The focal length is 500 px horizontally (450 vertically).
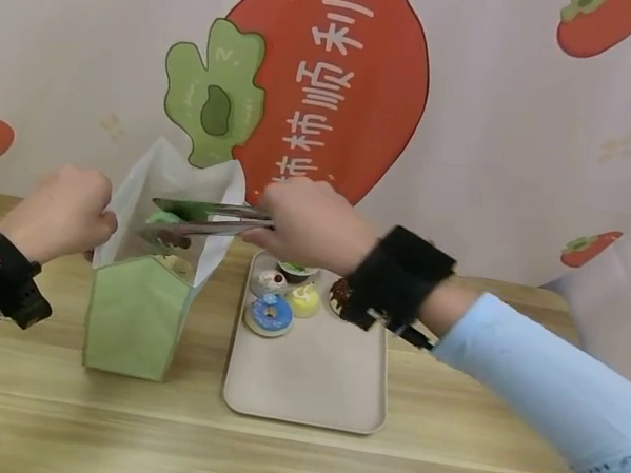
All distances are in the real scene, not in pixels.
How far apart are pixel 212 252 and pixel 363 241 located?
0.674ft

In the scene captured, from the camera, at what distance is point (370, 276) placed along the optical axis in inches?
13.62

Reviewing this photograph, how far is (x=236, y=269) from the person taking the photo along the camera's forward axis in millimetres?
779

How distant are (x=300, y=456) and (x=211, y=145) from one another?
45.7cm

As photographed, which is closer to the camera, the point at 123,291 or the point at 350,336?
the point at 123,291

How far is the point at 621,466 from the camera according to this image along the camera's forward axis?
0.29 meters

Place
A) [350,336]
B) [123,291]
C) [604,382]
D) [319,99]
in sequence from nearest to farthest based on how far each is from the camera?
[604,382] < [123,291] < [319,99] < [350,336]

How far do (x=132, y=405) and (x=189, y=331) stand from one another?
13.6 centimetres

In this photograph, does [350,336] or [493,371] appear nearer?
[493,371]

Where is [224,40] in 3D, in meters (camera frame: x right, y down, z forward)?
(-0.097, -0.226, 0.539)

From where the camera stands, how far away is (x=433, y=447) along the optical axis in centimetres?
62.8

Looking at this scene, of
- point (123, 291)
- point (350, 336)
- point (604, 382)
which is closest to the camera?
point (604, 382)

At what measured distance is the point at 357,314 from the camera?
382mm

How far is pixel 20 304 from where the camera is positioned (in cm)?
34.7

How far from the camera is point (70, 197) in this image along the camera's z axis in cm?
37.6

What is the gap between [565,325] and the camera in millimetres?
864

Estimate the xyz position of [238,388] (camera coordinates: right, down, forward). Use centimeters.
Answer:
(-10.2, 22.6, 63.6)

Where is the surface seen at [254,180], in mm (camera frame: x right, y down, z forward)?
(-86, -86, 697)

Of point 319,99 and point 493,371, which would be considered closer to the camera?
point 493,371

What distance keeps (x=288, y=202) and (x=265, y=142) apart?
11.92 inches

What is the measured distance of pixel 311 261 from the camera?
1.248ft

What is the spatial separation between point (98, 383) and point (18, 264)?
1.108 ft

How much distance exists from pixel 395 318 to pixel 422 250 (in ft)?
0.19
